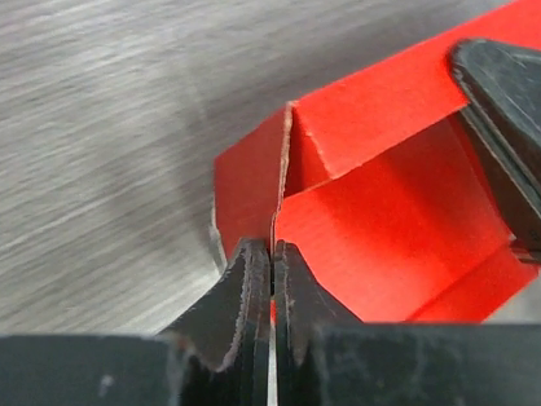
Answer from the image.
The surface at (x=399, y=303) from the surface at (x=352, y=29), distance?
12.8 centimeters

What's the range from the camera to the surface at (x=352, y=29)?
23.1 centimeters

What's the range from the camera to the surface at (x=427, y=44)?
15.6 centimeters

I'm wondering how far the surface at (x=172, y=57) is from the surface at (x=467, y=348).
18.3 centimeters

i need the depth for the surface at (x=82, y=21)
18.2 centimeters

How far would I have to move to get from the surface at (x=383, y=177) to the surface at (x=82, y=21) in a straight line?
14.2 centimeters

